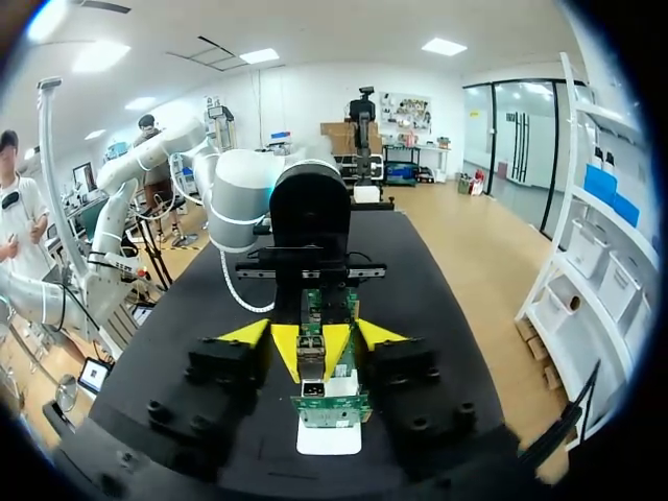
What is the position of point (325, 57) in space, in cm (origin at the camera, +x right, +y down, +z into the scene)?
(8.5, -338.2, 295.4)

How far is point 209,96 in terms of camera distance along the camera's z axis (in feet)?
11.061

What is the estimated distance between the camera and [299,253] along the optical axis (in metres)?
0.192

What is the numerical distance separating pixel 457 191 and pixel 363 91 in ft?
8.283

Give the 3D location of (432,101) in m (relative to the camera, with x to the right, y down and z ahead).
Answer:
(2.173, -2.751, 3.212)

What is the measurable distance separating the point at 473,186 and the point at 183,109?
6.057m

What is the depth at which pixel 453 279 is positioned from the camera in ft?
4.822

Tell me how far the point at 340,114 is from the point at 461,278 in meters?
3.403

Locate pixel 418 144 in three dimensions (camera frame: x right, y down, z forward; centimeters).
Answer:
(186.8, -189.9, 362.8)

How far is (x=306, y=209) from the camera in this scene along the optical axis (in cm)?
17.6

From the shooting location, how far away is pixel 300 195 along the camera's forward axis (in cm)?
17.0

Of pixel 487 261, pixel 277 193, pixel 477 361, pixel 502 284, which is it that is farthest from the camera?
pixel 487 261

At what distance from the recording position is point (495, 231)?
204.4 cm

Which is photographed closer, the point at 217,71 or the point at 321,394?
the point at 321,394

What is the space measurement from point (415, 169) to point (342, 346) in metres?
4.115

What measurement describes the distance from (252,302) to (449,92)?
192.98 inches

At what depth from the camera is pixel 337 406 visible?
5.58 inches

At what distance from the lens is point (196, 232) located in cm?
269.7

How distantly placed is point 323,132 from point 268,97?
4.418ft

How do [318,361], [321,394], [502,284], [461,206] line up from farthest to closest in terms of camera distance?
1. [461,206]
2. [502,284]
3. [321,394]
4. [318,361]

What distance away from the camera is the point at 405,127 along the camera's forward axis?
3542 mm

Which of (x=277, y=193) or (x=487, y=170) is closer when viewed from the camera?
(x=277, y=193)

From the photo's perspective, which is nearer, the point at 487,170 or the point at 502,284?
the point at 502,284
